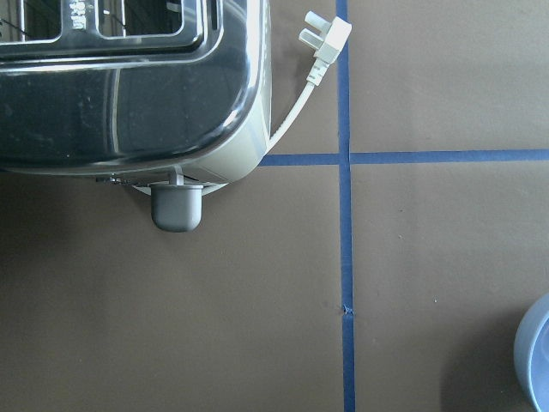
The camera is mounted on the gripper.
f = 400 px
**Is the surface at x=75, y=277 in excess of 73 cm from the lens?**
no

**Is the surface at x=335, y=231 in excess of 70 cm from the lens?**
no

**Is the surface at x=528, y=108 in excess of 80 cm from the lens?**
no

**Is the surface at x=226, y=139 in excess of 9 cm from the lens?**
yes

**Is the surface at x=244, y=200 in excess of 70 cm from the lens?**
no

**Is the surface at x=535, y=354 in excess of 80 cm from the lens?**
no

